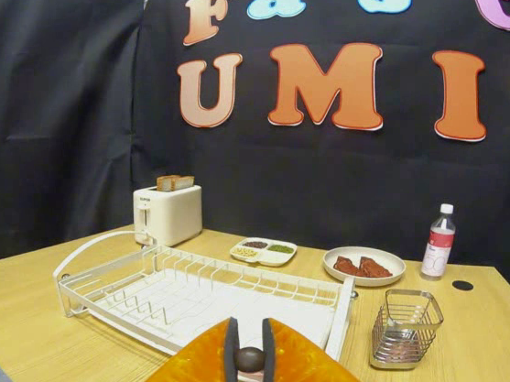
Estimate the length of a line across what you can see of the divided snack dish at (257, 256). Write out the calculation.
Real size ≈ 15.8 cm
Edge pixels: (231, 247), (293, 255)
Apparent size = √((293 - 231)² + (255 - 247)²) = 63 px
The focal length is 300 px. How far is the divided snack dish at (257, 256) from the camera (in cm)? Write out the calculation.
Depth = focal length × real size / apparent size = 300 × 15.8 / 63 = 75.2 cm
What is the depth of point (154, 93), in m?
1.130
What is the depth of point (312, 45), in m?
0.813
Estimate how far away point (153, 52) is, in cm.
112.3
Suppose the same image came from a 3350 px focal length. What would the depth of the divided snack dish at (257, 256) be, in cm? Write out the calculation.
Depth = focal length × real size / apparent size = 3350 × 15.8 / 63 = 840.2 cm
